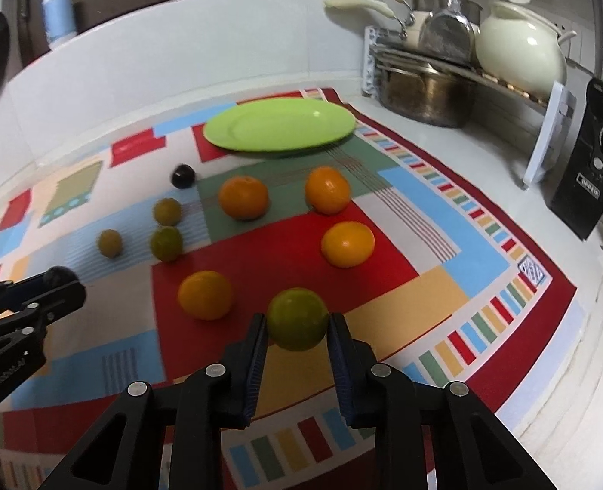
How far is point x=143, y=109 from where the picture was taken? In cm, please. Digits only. 37.1
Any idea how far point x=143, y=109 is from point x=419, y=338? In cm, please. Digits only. 52.1
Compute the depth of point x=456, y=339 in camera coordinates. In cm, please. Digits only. 14.7
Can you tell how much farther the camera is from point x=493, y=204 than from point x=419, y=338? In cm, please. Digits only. 9.9
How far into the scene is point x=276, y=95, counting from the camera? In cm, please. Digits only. 45.1
